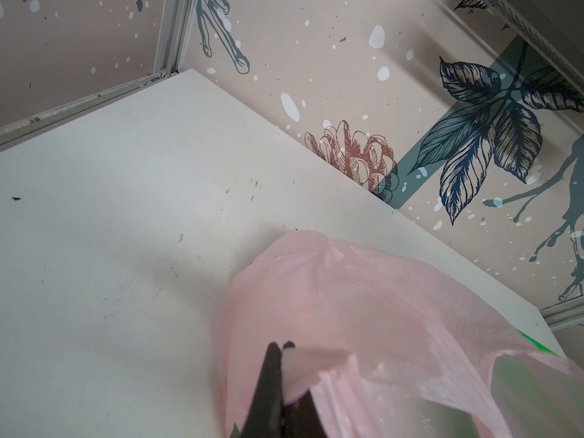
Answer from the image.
Q: Estimate how far from the lens the spot at <152, 110> is. Answer in cm.
A: 38.1 cm
Q: Where along the depth axis is the spot at <342, 127>, counting from the camera, in cm?
A: 57.0 cm
Q: Distance of the spot at <61, 200> from the lens, in cm?
A: 23.6 cm
Q: Compute the depth of the spot at <538, 109> in camera coordinates. Answer in cm.
A: 49.6 cm
Q: Quick one: the spot at <165, 260> nearer the lens than the spot at <92, 59>? (yes/no)
A: yes
Q: Measure how far the spot at <92, 59> and the spot at <55, 184> are from each other. Answer in cm.
A: 24.2 cm
Q: What depth does the camera see the spot at <55, 184> at, in cm?
A: 24.1 cm
